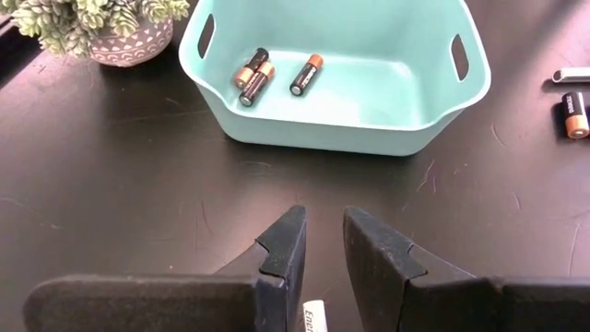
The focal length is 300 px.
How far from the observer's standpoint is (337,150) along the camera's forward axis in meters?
0.23

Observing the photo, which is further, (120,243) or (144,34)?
(144,34)

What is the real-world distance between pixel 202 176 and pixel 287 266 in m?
0.19

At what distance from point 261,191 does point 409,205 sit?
11.5cm

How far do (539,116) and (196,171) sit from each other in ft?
1.03

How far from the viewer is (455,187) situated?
23.4 centimetres

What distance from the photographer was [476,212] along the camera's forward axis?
0.22 metres

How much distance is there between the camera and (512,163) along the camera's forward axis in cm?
24.7

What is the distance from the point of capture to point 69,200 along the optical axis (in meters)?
0.22

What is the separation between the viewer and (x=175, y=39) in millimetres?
318

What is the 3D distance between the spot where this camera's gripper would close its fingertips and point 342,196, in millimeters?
125

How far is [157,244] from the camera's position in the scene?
0.684 feet

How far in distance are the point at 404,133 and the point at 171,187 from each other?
17.6 centimetres

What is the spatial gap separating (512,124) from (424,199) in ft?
0.41

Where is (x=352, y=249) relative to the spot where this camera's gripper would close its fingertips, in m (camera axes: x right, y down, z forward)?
(0.006, 0.005, -0.019)

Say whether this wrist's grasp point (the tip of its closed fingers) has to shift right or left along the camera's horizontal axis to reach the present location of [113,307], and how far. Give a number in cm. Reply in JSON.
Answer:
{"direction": "left", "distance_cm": 3.2}

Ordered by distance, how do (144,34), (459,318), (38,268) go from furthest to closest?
(144,34)
(38,268)
(459,318)

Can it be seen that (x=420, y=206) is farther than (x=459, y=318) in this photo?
Yes

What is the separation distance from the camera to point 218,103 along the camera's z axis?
0.20m

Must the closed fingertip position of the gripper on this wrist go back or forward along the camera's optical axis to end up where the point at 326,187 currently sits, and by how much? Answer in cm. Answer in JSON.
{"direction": "forward", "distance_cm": 12.6}

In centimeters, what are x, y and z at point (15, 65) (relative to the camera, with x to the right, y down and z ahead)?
(-27.9, -10.3, 29.2)

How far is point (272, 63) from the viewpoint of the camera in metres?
0.30

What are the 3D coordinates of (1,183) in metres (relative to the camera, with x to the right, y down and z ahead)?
(-0.228, 0.011, 0.228)

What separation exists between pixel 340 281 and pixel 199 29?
203 mm

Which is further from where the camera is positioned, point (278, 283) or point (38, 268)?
point (38, 268)

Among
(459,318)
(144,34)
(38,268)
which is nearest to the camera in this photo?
(459,318)

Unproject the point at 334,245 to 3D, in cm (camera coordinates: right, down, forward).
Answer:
(2.6, 5.4, 21.2)
